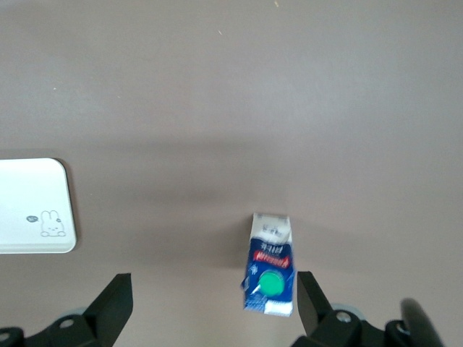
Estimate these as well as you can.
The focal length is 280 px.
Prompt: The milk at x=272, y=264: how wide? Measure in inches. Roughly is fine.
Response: About 3 inches.

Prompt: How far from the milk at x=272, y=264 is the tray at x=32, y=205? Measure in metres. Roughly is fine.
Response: 0.55 metres or so.

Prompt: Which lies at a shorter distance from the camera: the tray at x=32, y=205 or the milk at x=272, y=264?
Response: Closer: the milk

